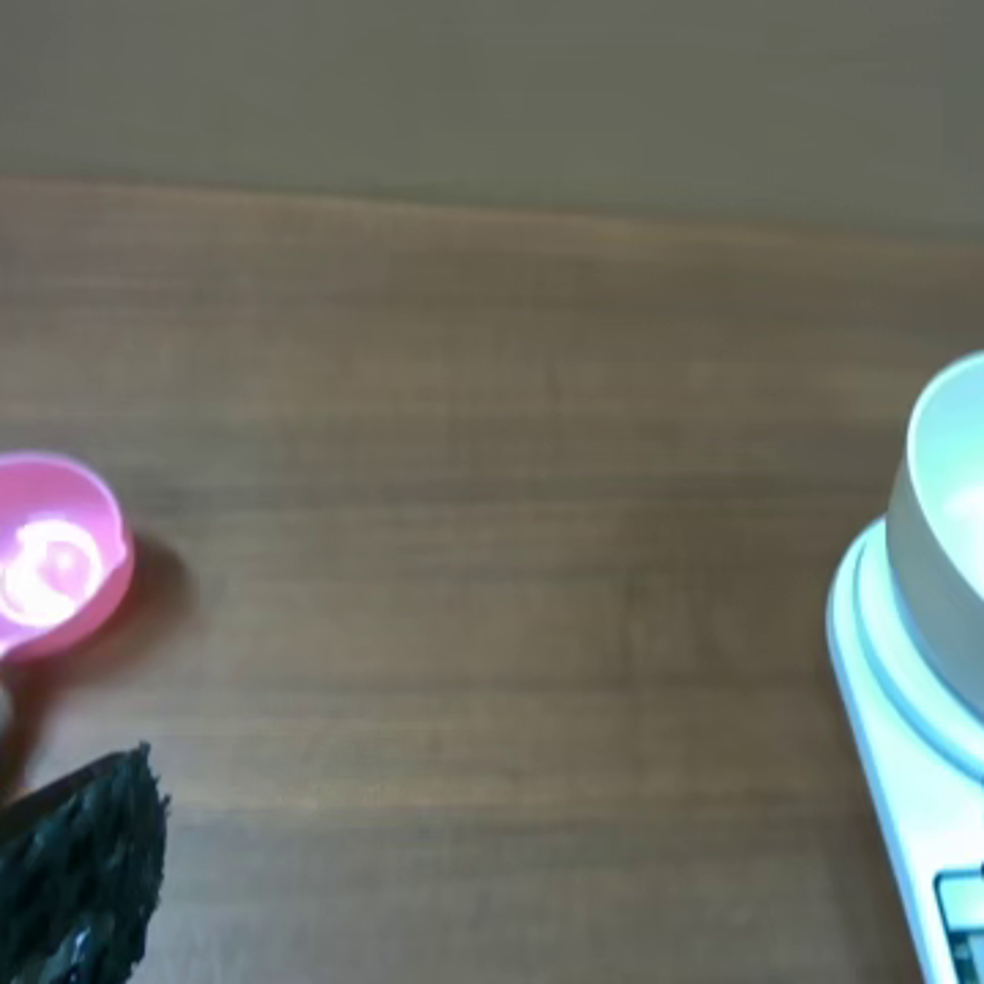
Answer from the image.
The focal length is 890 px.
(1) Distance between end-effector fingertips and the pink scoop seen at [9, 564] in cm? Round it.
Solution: The fingertips are 32 cm from the pink scoop seen at [9, 564].
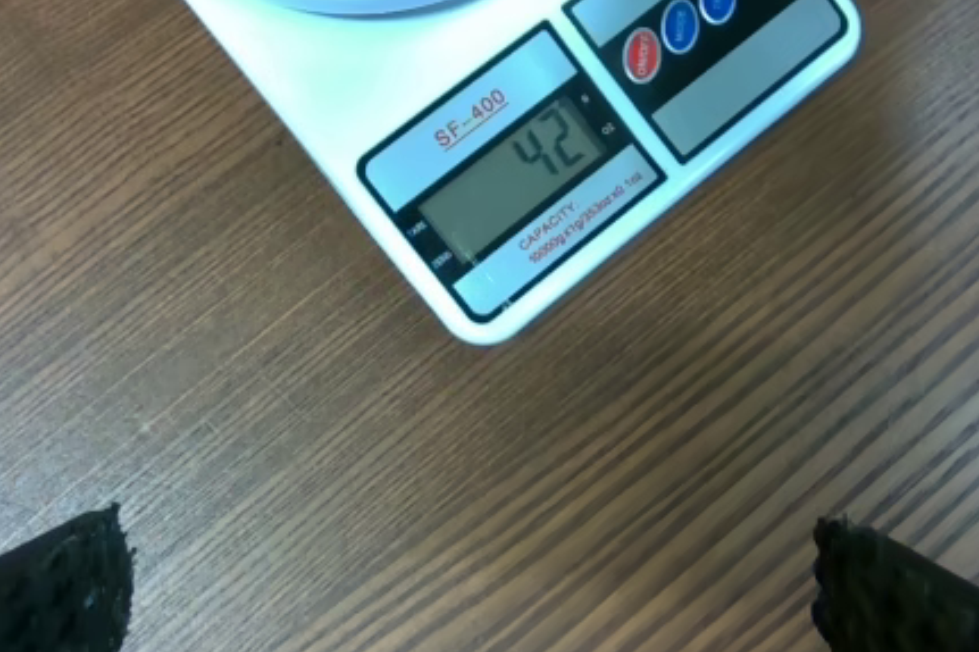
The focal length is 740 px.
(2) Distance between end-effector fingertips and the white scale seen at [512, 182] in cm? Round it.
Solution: The fingertips are 12 cm from the white scale seen at [512, 182].
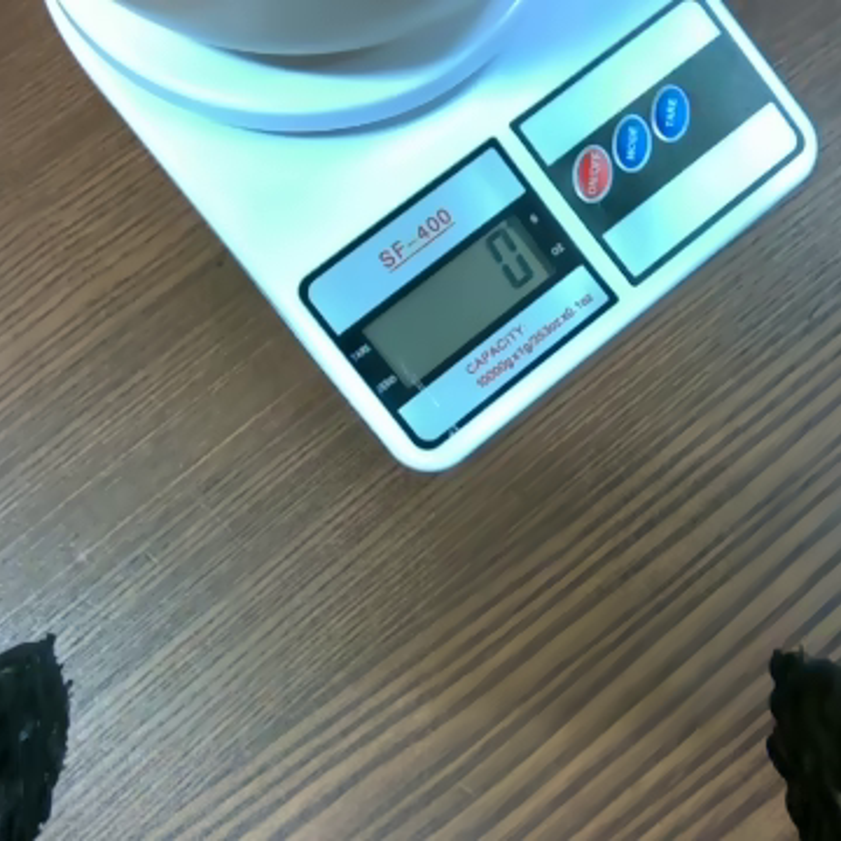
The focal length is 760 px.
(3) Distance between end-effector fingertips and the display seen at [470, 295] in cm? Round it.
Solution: The fingertips are 13 cm from the display seen at [470, 295].
